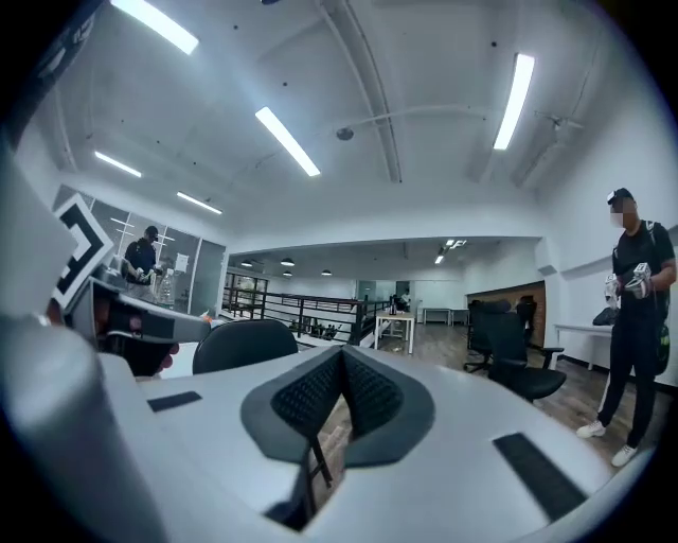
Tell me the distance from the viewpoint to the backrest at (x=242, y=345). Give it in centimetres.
44.8 cm.
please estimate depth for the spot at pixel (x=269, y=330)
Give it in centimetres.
58.0 cm.
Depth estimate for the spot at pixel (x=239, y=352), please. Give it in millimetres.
428 mm.
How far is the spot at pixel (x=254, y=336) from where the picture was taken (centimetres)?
50.6 cm.
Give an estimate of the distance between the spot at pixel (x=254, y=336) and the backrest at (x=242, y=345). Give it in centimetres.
6.1 cm.
